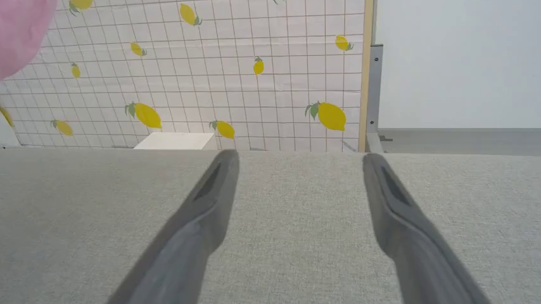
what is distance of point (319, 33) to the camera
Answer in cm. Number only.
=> 77.9
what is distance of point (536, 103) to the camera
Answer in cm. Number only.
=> 90.3
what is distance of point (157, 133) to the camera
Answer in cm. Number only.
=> 103.5
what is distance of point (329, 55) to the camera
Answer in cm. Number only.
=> 80.0
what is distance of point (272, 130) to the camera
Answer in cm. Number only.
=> 94.8
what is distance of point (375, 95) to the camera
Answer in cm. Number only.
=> 94.4
